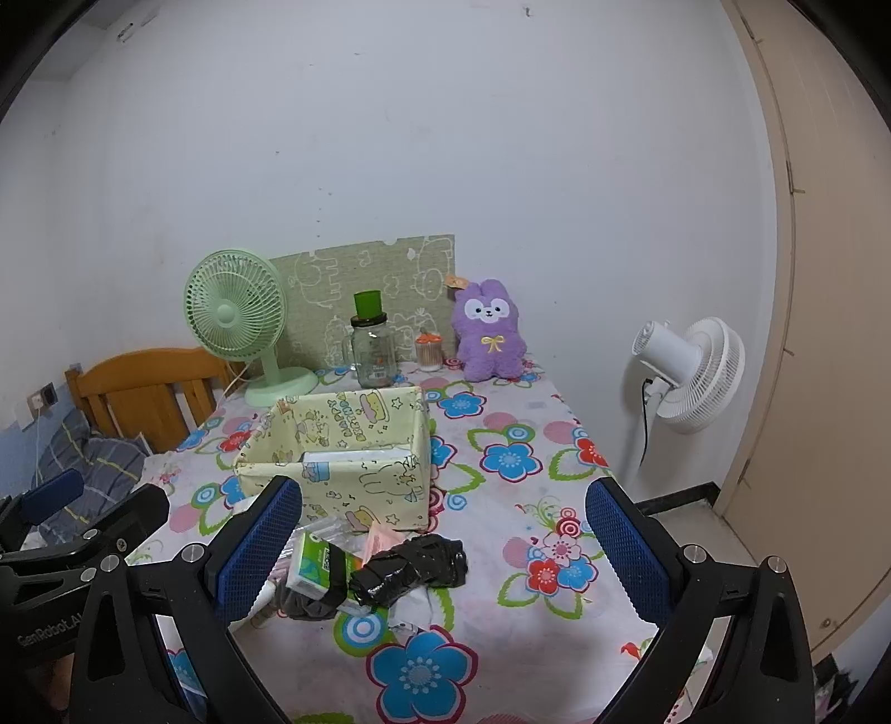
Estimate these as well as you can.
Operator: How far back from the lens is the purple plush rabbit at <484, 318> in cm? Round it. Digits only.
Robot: 66
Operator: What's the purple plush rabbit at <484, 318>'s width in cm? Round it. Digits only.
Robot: 12
